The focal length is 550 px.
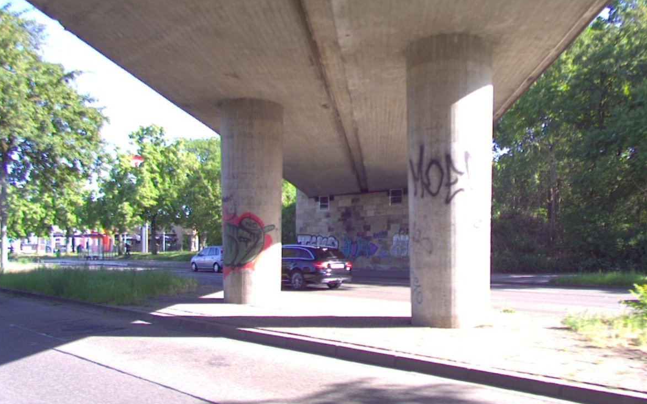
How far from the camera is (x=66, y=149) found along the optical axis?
78.2 ft

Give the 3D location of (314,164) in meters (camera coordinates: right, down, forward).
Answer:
(-0.30, -1.41, 21.32)

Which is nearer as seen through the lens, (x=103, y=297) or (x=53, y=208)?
(x=103, y=297)

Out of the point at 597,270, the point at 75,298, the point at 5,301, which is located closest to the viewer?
the point at 75,298

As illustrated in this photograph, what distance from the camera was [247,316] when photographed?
986cm

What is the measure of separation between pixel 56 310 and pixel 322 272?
23.4 feet

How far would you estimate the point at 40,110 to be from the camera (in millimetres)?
23372

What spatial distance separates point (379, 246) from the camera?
3106 cm

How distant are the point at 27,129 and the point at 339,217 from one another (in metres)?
17.0

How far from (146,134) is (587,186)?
4613cm

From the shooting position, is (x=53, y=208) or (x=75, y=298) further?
(x=53, y=208)

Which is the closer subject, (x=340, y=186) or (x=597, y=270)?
(x=597, y=270)

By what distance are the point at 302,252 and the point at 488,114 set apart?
10779 millimetres

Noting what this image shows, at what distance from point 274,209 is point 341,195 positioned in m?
21.4

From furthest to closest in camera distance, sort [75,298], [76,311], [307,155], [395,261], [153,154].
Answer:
[153,154], [395,261], [307,155], [75,298], [76,311]

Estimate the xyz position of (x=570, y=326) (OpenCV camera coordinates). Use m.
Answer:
(3.67, 1.79, 7.70)

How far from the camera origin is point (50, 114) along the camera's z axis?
24951 millimetres

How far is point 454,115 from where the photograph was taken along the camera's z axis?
8.05 metres

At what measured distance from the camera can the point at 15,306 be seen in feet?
46.5

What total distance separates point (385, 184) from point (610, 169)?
35.0 ft

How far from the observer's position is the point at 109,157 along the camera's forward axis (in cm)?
2494

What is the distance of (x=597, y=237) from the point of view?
968 inches

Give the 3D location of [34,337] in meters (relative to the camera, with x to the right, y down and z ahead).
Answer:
(-4.61, 2.14, 9.36)
